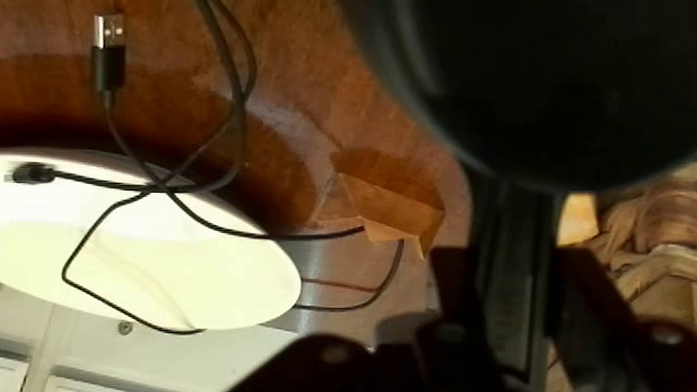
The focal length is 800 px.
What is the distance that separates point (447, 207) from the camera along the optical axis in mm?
428

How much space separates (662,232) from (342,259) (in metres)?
0.237

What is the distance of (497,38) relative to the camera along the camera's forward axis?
0.394 ft

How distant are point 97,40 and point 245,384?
0.803 ft

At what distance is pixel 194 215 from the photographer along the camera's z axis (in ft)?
1.254

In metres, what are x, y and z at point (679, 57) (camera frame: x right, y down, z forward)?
(0.051, -0.022, 0.124)

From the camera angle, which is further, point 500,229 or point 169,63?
point 169,63

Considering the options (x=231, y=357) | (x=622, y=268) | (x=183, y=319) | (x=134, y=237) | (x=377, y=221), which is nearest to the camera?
(x=622, y=268)

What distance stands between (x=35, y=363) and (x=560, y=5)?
1.686 meters

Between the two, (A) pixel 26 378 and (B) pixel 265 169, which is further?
(A) pixel 26 378

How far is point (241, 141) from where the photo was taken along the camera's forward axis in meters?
0.366

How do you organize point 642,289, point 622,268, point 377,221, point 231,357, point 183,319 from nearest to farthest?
point 642,289, point 622,268, point 377,221, point 183,319, point 231,357

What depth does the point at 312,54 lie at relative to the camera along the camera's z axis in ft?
1.093

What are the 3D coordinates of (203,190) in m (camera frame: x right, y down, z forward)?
(-0.066, -0.003, 0.365)

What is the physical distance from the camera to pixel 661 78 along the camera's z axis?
4.93 inches

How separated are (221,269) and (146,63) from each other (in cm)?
18.6

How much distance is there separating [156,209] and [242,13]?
7.11 inches

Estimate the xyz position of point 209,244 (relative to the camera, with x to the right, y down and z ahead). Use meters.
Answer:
(-0.084, 0.030, 0.487)

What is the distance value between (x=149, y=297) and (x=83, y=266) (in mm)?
51

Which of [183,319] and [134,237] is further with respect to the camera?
[183,319]

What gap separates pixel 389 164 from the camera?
1.314 feet

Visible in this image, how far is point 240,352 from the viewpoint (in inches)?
69.10

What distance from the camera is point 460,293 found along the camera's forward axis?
0.470 feet
